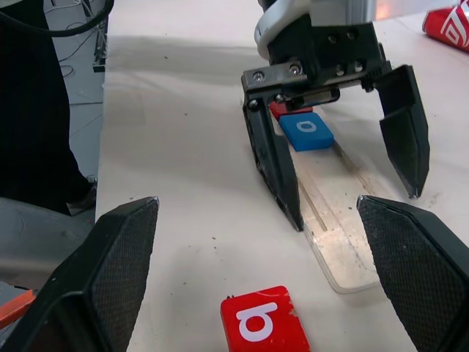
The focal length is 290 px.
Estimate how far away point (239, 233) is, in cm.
15.1
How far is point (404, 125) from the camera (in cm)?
16.1
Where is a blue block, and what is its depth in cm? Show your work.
Pixel: (306, 131)
Edges: (285, 134), (328, 129)
Apparent span = sqrt((328 - 285)^2 + (134 - 129)^2) = 43 px
Real span ≈ 3.1 cm
Depth = focal length * real span / apparent span = 290 * 3.1 / 43 = 20.9 cm
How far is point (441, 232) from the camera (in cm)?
6.9
